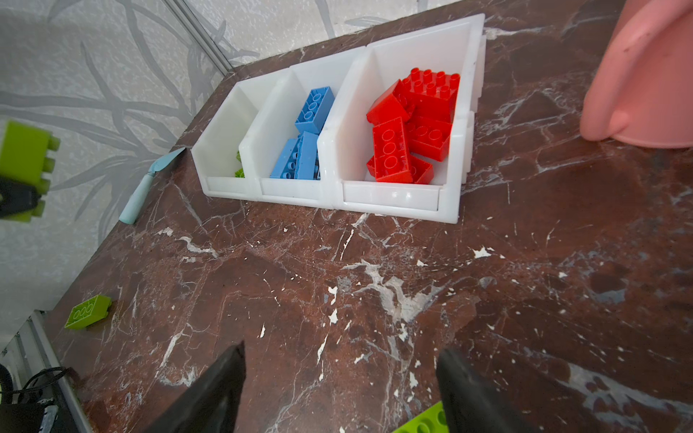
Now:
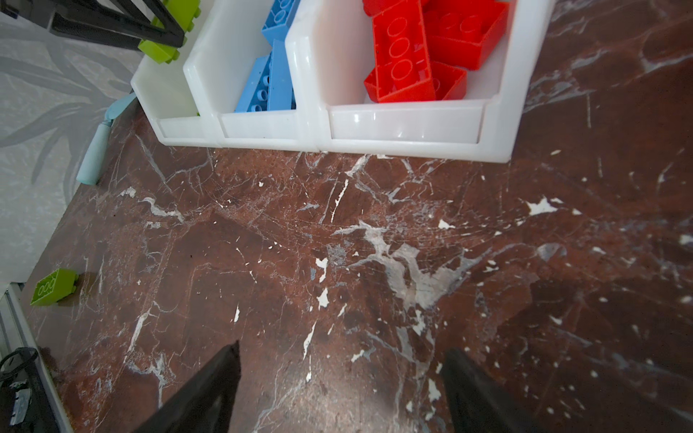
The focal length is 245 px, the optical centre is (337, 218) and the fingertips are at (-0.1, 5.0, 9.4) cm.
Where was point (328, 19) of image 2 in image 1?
[345, 127]
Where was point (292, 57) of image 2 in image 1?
[321, 150]
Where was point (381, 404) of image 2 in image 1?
[376, 393]
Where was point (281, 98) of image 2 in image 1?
[307, 170]
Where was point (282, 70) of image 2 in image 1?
[309, 151]
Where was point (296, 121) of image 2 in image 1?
[318, 188]
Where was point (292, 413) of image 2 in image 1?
[307, 406]
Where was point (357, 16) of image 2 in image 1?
[362, 121]
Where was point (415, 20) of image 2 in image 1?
[399, 132]
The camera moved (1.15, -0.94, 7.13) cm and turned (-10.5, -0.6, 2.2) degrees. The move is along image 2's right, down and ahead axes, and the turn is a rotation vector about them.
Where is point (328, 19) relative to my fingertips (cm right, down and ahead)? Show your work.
Same point in image 1: (345, 127)
Lens distortion: small
With the camera's turn undone = (345, 127) rotated by (10.5, 0.6, -2.2) degrees = (344, 71)
Shift in y = 71 - 19 = 52 px
Pixels from centre = 71 - 218 = -147 px
Depth = (focal length · move down - pixels from centre · move ahead) / shift = (245 · (-0.94) - (-147) · 7.13) / 52 = (-230.3 - (-1048.11)) / 52 = 817.81 / 52 = 15.7 cm
Right of the camera ≈ -0.6 cm
Down from the camera ≈ -12.0 cm
Offset = (right, down, depth) - fingertips = (-0.6, -12.0, 15.7) - (-0.1, 5.0, 9.4) = (-0.5, -17.0, 6.3) cm
Would the fingertips close on that exact spot? no
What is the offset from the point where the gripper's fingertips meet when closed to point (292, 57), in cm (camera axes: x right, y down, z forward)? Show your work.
Same point in image 1: (321, 150)
Lens distortion: small
With the camera's turn undone = (321, 150) rotated by (10.5, 0.6, -2.2) degrees = (319, 99)
Shift in y = 99 - 57 = 42 px
Pixels from centre = 99 - 218 = -119 px
Depth = (focal length · move down - pixels from centre · move ahead) / shift = (245 · (-0.94) - (-119) · 7.13) / 42 = (-230.3 - (-848.47)) / 42 = 618.17 / 42 = 14.7 cm
Right of the camera ≈ -2.7 cm
Down from the camera ≈ -9.1 cm
Offset = (right, down, depth) - fingertips = (-2.7, -9.1, 14.7) - (-0.1, 5.0, 9.4) = (-2.6, -14.1, 5.3) cm
Would the fingertips close on that exact spot? no
